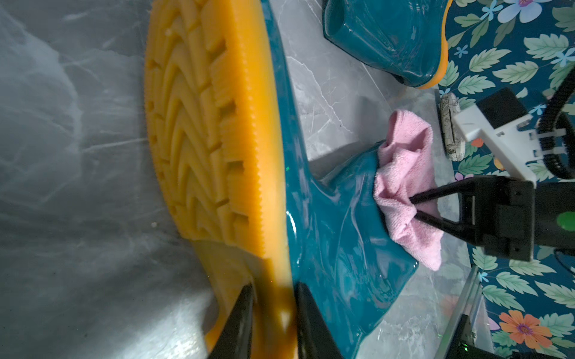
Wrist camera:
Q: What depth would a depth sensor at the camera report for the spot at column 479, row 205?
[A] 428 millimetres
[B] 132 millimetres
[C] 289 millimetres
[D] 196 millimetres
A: [D] 196 millimetres
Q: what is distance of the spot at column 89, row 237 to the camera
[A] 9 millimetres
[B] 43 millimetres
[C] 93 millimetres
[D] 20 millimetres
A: [C] 93 millimetres
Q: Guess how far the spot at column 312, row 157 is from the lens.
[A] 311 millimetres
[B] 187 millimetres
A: [B] 187 millimetres
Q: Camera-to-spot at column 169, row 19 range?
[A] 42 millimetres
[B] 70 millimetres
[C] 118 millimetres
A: [B] 70 millimetres
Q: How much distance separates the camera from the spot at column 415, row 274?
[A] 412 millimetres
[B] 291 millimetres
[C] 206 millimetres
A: [B] 291 millimetres
